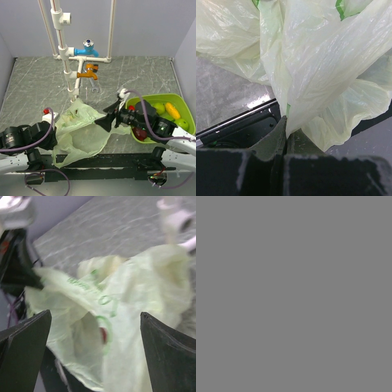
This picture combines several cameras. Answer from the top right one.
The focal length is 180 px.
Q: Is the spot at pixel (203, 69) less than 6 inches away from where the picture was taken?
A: No.
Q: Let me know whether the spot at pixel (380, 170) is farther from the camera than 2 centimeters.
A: Yes.
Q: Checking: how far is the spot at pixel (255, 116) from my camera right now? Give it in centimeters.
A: 28.1 centimeters.
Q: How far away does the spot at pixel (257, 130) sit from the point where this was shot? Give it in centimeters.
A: 28.1 centimeters.
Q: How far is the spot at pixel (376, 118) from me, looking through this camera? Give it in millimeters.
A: 327 millimeters.
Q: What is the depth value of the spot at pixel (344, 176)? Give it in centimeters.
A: 3.1 centimeters.
